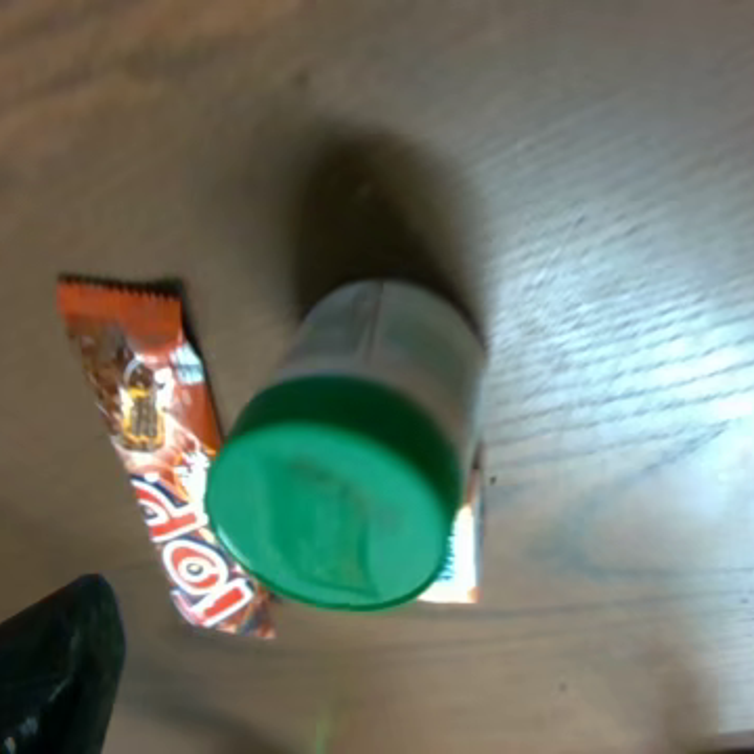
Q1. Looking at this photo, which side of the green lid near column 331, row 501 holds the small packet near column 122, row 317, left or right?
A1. left

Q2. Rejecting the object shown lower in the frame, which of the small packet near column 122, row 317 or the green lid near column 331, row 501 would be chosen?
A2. the small packet

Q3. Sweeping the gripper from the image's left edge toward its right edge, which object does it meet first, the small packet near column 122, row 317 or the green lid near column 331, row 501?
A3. the small packet

